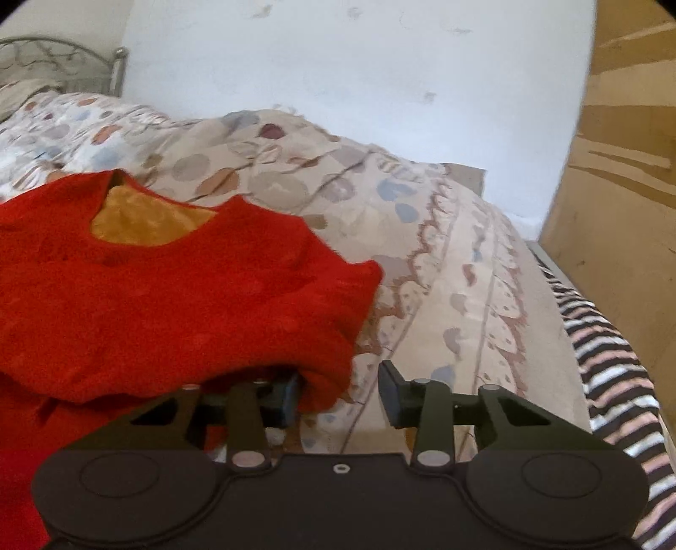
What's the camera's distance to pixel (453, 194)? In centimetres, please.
roughly 46 centimetres

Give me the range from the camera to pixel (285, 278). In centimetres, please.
roughly 22 centimetres

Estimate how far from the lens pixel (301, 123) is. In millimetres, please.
roughly 520 millimetres

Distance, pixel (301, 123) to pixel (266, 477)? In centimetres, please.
roughly 59 centimetres

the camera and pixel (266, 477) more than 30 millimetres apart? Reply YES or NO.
YES

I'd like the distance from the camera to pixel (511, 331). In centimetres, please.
roughly 26 centimetres

